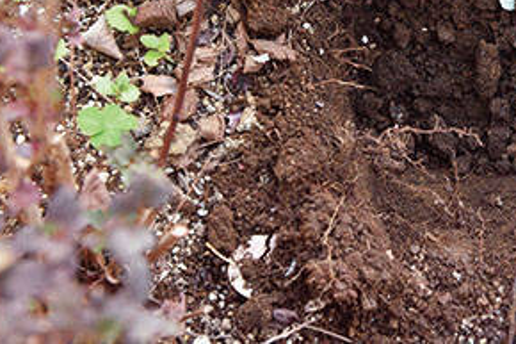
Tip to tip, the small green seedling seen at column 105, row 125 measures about 2.8 cm.
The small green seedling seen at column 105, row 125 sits 59.8 cm from the camera.
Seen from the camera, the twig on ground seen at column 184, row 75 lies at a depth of 52.5 cm.
